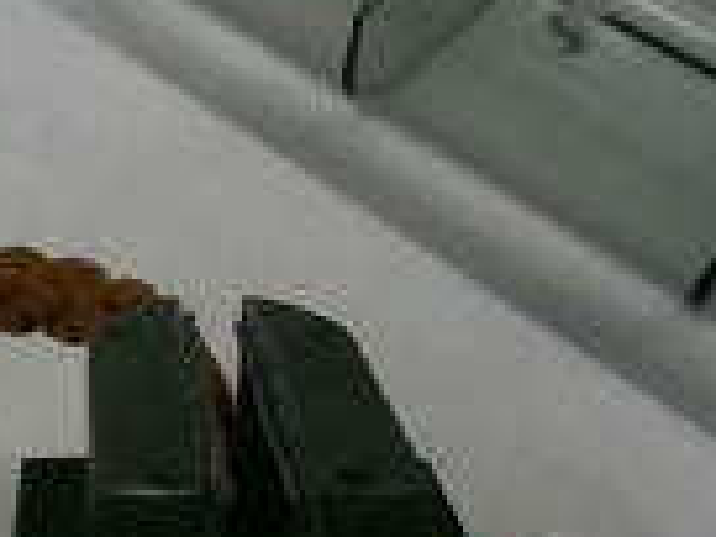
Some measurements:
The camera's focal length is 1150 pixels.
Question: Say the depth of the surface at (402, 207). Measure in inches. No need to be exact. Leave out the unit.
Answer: 7

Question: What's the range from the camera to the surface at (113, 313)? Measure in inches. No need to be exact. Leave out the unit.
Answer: 4

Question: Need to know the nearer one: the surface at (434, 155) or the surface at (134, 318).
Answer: surface at (134, 318)

